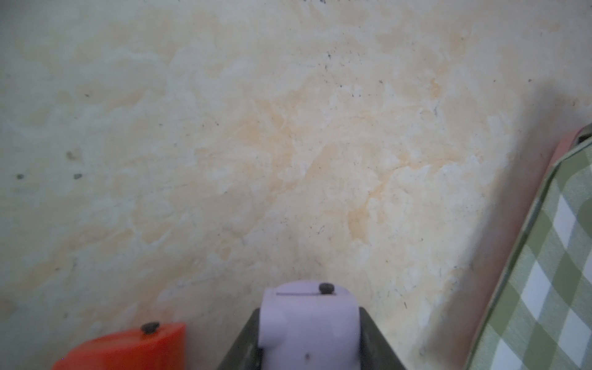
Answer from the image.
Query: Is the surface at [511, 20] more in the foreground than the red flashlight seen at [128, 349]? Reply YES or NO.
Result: NO
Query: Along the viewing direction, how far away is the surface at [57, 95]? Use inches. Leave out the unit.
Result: 4.1
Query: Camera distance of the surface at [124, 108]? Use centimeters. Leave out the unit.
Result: 10.8
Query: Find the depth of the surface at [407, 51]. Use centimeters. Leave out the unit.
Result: 15.1
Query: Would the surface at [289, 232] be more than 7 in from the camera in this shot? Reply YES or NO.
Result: NO
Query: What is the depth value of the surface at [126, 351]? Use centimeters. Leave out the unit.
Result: 7.5
